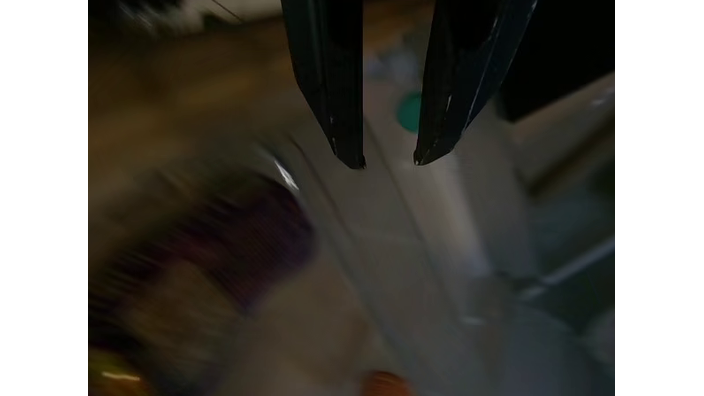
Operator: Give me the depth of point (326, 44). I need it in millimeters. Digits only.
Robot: 67
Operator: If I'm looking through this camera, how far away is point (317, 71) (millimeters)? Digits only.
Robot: 73
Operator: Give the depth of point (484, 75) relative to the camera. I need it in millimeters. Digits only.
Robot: 69
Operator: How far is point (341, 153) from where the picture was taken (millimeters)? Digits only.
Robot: 95
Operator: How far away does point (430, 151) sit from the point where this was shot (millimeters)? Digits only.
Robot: 95
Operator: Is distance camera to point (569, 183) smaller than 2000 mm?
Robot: yes
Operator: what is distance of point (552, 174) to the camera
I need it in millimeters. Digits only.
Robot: 875
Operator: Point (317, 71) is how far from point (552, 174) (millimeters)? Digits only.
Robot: 956
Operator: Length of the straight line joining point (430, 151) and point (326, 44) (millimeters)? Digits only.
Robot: 42
